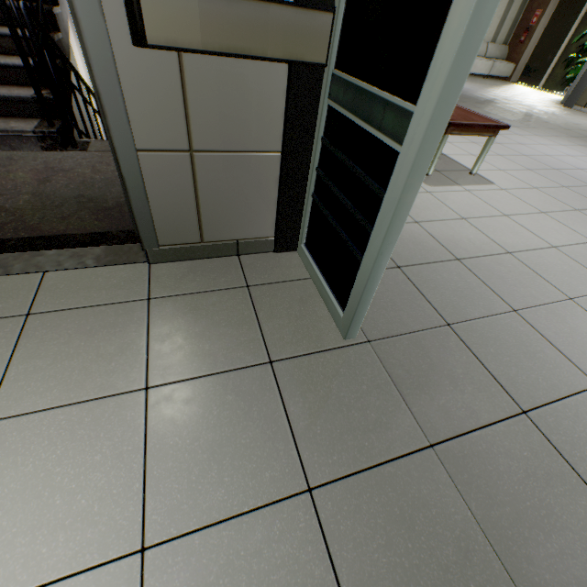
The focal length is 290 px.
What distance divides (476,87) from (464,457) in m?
12.6

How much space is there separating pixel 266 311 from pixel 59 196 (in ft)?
5.81

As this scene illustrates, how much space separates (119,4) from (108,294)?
44.9 inches

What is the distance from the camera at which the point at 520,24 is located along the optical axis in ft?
39.1

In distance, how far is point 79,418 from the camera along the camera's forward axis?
1041 millimetres

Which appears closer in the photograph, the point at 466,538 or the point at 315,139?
the point at 466,538

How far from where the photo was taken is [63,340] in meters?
1.25

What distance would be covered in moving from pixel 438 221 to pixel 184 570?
2.63 metres

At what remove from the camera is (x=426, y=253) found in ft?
6.84

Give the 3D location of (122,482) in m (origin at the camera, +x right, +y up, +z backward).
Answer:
(-0.54, -0.60, -0.92)

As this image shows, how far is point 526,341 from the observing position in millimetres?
1572

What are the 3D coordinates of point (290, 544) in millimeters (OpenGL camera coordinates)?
(-9, -738, -863)

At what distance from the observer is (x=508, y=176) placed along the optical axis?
3520 millimetres

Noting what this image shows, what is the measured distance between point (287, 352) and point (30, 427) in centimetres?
95

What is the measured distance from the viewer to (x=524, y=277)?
2010mm

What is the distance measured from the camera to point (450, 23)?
681mm

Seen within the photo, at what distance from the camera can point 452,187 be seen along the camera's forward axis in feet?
10.0

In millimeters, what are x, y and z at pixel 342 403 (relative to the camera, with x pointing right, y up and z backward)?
(200, -448, -1199)

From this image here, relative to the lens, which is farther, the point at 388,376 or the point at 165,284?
the point at 165,284

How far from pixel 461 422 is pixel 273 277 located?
113cm

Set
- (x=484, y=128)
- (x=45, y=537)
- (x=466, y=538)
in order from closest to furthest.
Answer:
1. (x=45, y=537)
2. (x=466, y=538)
3. (x=484, y=128)

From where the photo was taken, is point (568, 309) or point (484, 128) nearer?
point (568, 309)

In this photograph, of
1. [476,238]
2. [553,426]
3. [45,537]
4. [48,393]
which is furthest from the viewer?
[476,238]
